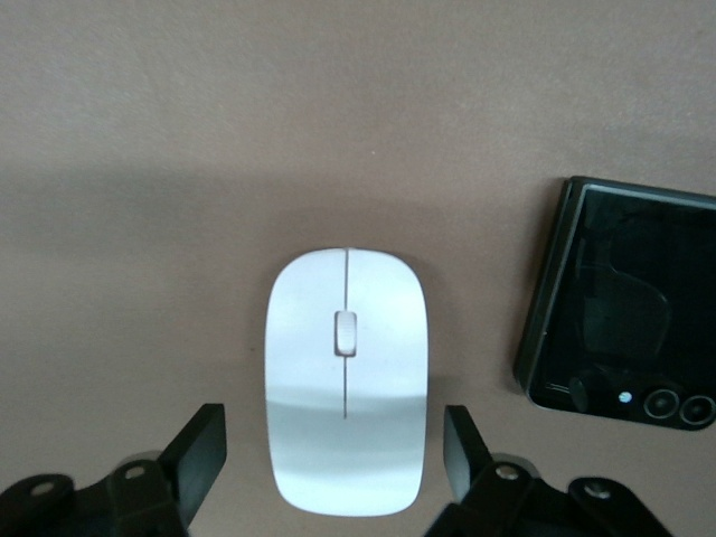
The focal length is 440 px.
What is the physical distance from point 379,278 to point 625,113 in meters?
0.099

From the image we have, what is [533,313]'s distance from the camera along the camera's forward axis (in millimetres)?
156

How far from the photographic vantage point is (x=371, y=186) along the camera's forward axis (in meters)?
0.153

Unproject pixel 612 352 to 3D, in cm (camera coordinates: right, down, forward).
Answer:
(8.7, 2.8, 14.9)

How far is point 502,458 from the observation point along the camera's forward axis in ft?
0.511

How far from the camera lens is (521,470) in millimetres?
111

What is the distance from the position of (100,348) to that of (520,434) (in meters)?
0.172

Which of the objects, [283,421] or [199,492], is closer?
[199,492]

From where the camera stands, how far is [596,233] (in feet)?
0.461

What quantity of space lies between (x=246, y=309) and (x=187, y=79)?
3.30 inches

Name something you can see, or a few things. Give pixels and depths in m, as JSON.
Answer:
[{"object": "white mouse", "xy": [346, 380], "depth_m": 0.143}]

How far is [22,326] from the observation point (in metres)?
0.172

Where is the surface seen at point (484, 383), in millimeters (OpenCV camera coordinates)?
(48, 43, 168)

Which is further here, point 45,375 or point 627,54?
point 45,375

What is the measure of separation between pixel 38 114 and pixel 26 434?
0.132m

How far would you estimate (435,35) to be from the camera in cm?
14.1

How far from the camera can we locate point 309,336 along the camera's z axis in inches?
5.60

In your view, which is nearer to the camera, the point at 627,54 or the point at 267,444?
the point at 627,54
